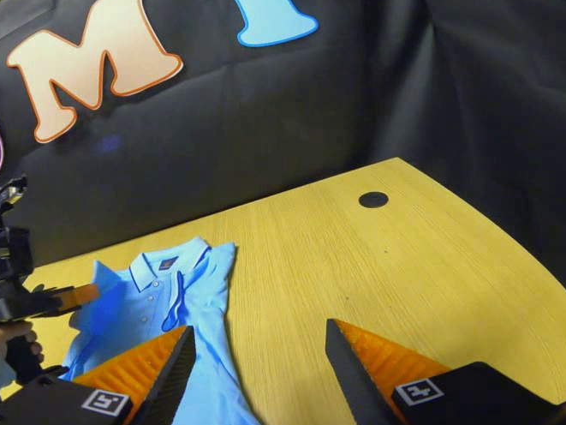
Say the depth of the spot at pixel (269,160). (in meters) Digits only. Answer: 0.565
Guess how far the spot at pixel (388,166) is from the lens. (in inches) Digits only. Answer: 23.2
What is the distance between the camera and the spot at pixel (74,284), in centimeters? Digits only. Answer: 45.3
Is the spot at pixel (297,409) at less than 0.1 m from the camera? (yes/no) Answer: No.
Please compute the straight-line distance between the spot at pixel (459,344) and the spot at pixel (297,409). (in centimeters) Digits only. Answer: 18.2
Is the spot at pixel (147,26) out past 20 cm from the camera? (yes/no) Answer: Yes.
